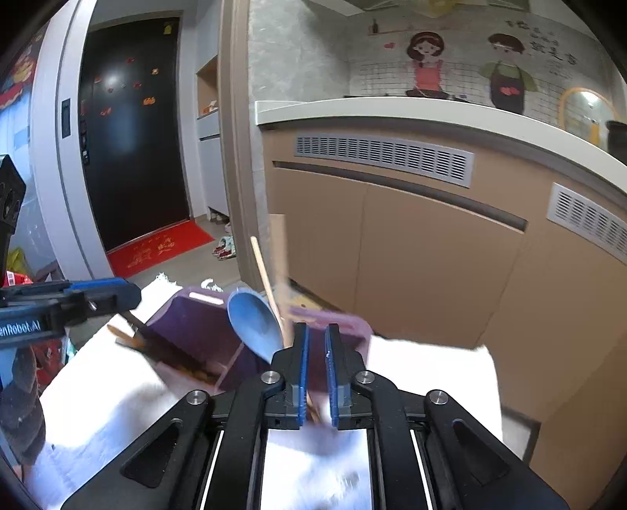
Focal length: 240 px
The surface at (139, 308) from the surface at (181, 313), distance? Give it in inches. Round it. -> 9 inches
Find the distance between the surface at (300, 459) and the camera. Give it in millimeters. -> 169 millimeters
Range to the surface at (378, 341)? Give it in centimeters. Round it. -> 29 centimeters
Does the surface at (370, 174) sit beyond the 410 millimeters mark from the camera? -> yes
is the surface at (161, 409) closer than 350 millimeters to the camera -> yes
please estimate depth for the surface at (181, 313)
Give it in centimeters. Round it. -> 21 centimeters
